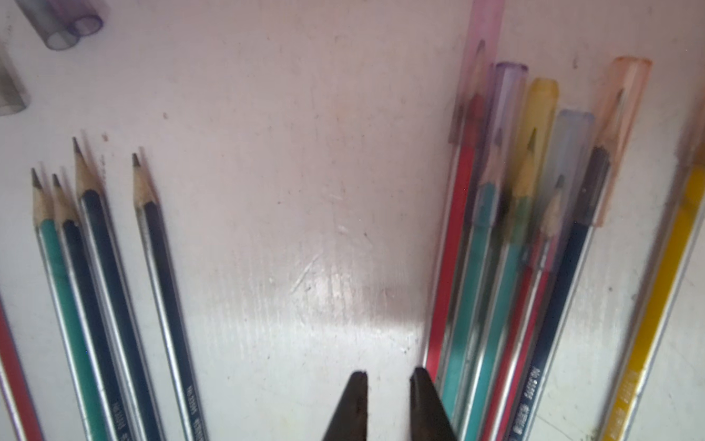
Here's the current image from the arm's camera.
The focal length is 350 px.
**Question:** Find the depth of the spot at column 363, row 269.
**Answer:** Approximately 13.0 centimetres.

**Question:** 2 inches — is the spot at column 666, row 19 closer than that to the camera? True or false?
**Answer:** False

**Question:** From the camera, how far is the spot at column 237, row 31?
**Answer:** 11.8 centimetres or so.

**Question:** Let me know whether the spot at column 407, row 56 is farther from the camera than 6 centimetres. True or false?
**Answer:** True

